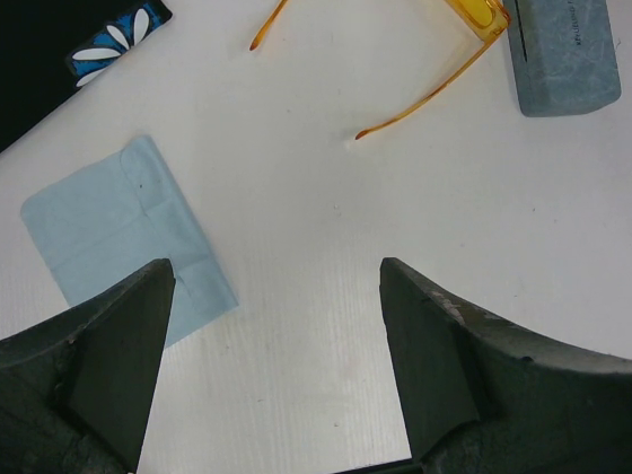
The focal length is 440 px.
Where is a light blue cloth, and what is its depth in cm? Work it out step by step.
Location: (120, 214)
Edges: (62, 291), (195, 218)
Apparent span = √((195 - 62)² + (291 - 218)²) = 152 px
Actual span ≈ 10.2 cm
Distance = focal length × actual span / apparent span = 440 × 10.2 / 152 = 29.5 cm
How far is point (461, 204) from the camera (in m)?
0.346
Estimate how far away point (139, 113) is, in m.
0.319
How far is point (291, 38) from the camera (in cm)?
34.1
